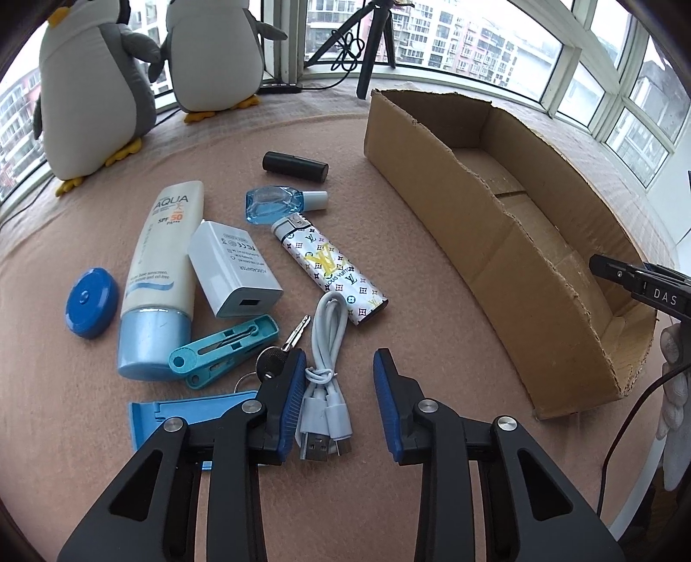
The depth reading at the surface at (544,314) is 9.6 centimeters.
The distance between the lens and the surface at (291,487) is 9.4 centimeters.
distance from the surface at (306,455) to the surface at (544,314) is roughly 12.2 centimeters
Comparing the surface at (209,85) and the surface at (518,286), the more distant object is the surface at (209,85).
